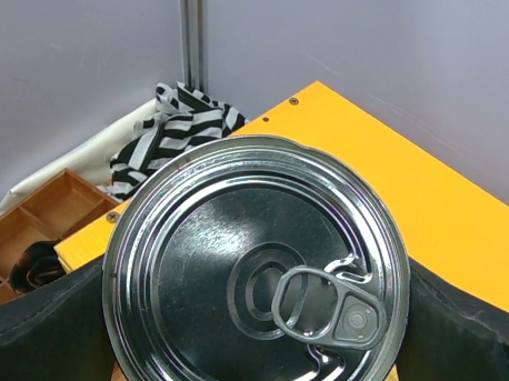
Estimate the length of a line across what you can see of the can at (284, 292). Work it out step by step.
True size ≈ 8.2 cm
Opposite edges: (102, 292), (407, 292)
Size in pixels = 407 − 102 = 305 px
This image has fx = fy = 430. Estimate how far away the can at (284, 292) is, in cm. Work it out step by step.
Distance from the camera = focal length × true size / size in pixels = 430 × 8.2 / 305 = 11.6 cm
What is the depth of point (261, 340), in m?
0.115
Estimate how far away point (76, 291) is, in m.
0.104
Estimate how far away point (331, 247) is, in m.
0.118
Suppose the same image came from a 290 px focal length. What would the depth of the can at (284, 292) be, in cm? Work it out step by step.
Distance from the camera = focal length × true size / size in pixels = 290 × 8.2 / 305 = 7.8 cm
